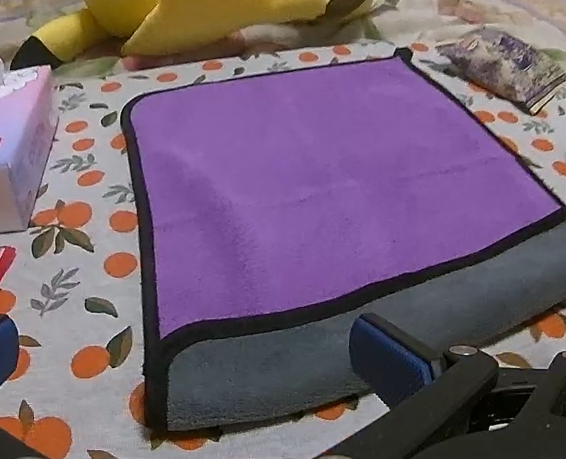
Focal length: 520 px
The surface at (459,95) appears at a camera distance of 473 millimetres.
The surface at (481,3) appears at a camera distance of 747 millimetres.
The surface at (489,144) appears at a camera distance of 399 millimetres.
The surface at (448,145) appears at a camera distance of 397 millimetres.
